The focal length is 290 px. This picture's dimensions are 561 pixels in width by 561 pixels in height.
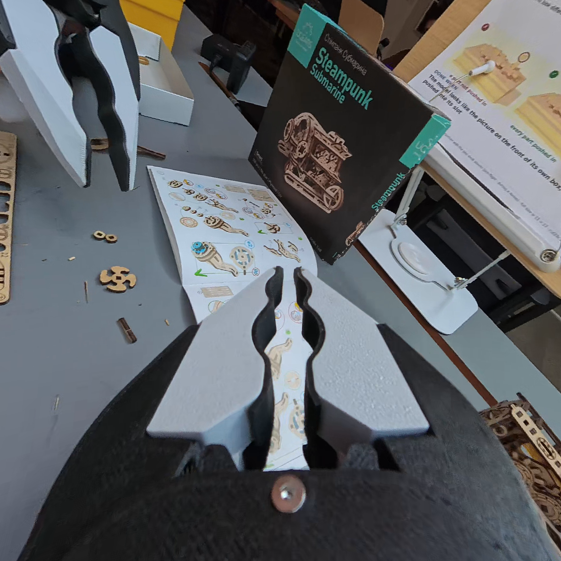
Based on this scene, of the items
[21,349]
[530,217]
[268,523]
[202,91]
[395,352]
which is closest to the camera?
[268,523]

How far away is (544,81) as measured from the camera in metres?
0.265

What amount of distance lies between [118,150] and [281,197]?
7.86 inches

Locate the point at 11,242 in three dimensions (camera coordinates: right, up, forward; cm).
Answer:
(-17.4, 2.4, 19.6)

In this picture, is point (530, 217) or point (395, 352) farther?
point (530, 217)

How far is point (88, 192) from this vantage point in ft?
0.825

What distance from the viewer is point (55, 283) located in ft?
0.629

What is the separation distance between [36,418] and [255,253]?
18.5 cm

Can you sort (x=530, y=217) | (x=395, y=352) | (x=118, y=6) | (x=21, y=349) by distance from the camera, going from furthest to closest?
(x=530, y=217), (x=118, y=6), (x=21, y=349), (x=395, y=352)

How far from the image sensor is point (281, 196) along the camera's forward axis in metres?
0.369

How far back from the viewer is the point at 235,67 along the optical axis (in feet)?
1.677

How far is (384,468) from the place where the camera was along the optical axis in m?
0.058

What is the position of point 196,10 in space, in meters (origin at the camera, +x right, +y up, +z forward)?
(-0.897, 2.922, 3.308)

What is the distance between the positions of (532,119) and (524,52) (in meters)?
0.067

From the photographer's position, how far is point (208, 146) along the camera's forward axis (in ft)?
1.265

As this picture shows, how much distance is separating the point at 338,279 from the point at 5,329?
0.273 meters

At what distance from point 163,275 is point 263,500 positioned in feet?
0.680

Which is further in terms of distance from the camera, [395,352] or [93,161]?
[93,161]

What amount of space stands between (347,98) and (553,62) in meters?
0.192

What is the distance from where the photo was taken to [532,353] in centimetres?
213.0

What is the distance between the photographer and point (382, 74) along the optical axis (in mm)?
244

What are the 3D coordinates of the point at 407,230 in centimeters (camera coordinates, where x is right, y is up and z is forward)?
(22.7, 8.7, 50.1)

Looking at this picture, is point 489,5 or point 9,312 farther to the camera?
point 489,5
